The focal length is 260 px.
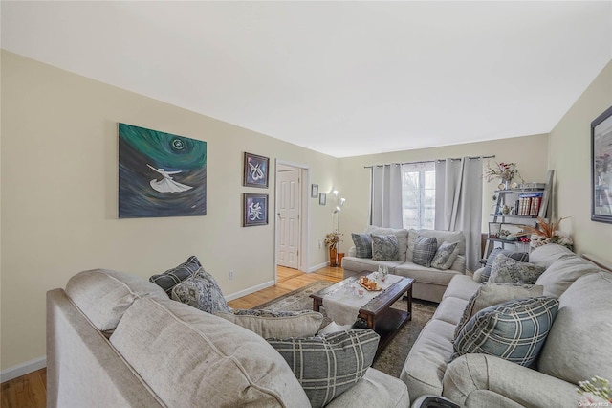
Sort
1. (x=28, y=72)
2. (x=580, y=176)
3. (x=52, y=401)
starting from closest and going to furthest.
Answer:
(x=52, y=401)
(x=28, y=72)
(x=580, y=176)

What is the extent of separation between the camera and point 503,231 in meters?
3.41

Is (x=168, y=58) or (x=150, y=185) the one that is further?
(x=150, y=185)

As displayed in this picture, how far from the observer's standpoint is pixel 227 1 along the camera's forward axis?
4.36ft

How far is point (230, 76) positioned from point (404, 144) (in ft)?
10.6

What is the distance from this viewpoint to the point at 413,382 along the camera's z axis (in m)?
1.18

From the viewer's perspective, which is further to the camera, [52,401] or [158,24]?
[158,24]

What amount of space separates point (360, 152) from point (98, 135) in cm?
415

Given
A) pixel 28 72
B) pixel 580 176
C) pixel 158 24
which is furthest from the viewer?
pixel 580 176

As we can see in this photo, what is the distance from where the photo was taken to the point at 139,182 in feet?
7.98

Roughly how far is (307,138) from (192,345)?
12.1 ft

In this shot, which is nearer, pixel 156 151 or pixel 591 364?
pixel 591 364

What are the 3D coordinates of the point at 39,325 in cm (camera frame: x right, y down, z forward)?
(-205, 93, 196)

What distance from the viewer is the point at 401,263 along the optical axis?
3.69 meters

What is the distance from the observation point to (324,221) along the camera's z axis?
17.4 feet

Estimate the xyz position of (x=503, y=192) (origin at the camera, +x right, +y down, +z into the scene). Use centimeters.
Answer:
(288, -16, 372)

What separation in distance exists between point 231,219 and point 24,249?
1.87m

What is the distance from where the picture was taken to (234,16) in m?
1.44

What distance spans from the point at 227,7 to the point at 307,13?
43 centimetres

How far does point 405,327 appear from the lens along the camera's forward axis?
8.80 feet

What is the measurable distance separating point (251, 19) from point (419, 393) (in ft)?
6.87

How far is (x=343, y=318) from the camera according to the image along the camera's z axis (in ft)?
7.43

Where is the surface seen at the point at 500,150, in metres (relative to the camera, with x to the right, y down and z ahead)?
(3.07, -0.84, 4.02)
